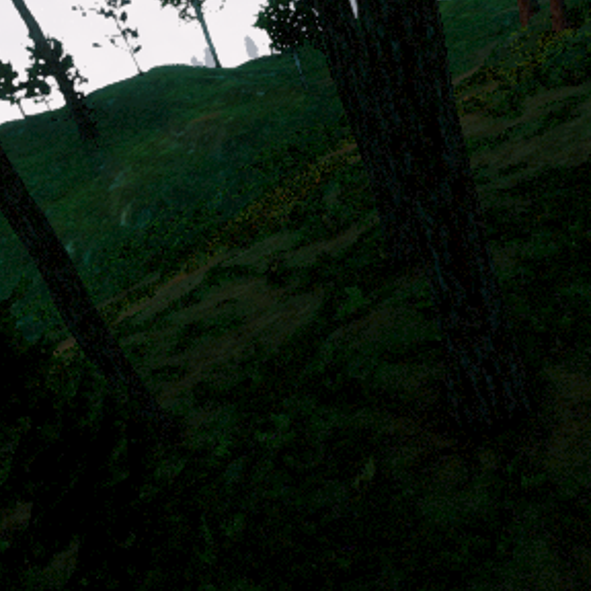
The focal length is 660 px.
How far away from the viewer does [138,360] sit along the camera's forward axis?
18.0 meters

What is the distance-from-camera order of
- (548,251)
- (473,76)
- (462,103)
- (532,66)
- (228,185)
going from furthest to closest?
1. (228,185)
2. (473,76)
3. (462,103)
4. (532,66)
5. (548,251)

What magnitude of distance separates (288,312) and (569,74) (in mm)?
15416

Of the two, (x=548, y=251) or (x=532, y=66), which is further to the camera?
(x=532, y=66)

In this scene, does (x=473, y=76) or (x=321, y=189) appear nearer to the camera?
(x=321, y=189)

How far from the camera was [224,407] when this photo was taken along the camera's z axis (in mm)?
13207

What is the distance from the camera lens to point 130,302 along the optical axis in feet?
102

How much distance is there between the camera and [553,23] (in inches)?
1263

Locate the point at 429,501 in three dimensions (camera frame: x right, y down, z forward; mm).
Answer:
(1454, 2250, 6764)

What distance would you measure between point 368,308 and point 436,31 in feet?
19.1

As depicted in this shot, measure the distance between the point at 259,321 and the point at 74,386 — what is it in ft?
17.7

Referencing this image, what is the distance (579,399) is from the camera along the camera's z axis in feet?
24.3

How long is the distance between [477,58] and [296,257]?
2391 centimetres

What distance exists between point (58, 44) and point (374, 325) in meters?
56.9

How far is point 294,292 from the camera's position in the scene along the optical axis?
18424mm

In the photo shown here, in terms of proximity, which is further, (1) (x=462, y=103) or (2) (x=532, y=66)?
(1) (x=462, y=103)

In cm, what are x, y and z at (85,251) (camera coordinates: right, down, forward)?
(-1106, -192, 3885)

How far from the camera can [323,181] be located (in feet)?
93.3

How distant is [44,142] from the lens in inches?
2263

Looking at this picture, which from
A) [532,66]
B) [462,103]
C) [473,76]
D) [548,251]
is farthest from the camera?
[473,76]

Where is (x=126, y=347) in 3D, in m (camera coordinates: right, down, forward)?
(-4.45, 1.58, 18.66)

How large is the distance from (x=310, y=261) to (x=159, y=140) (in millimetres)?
28007

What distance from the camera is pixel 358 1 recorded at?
21.8 ft
